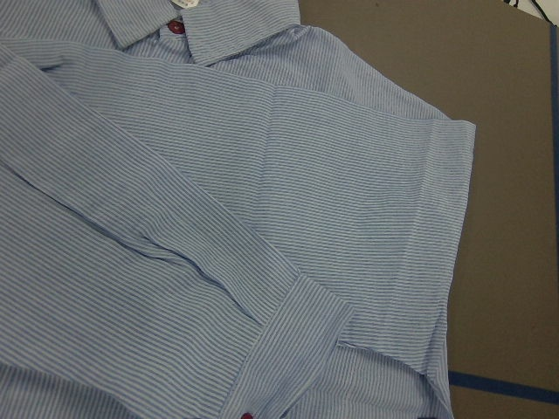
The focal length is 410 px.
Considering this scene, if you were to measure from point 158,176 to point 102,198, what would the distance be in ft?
0.124

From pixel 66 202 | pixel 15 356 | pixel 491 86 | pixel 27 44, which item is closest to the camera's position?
pixel 15 356

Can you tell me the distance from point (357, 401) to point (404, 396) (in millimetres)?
36

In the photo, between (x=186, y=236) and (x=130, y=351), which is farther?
(x=186, y=236)

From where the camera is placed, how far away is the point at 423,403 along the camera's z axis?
28.5cm

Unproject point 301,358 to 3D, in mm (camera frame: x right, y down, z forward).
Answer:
(14, 94, 260)

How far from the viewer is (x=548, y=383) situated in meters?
0.323

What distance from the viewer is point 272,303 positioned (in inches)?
10.76

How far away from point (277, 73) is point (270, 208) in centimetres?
11.8

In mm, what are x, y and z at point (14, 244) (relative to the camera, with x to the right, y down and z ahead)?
(-155, 19, 236)

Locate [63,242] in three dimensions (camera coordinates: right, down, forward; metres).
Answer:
(-0.130, 0.018, 0.244)

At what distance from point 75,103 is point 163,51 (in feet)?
0.258

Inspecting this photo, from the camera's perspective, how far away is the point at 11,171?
0.249 meters

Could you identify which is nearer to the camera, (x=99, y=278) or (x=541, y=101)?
(x=99, y=278)

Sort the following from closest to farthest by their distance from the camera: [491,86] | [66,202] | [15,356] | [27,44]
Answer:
[15,356]
[66,202]
[27,44]
[491,86]

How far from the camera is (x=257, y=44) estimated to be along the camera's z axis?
0.329 meters

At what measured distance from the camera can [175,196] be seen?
0.895 feet

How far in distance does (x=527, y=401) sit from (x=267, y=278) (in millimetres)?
227

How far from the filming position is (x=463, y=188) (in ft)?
1.150

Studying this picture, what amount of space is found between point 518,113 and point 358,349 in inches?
11.54

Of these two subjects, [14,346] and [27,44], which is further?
[27,44]

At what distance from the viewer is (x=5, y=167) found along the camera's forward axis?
24.9cm

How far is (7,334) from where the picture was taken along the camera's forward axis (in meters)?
0.221
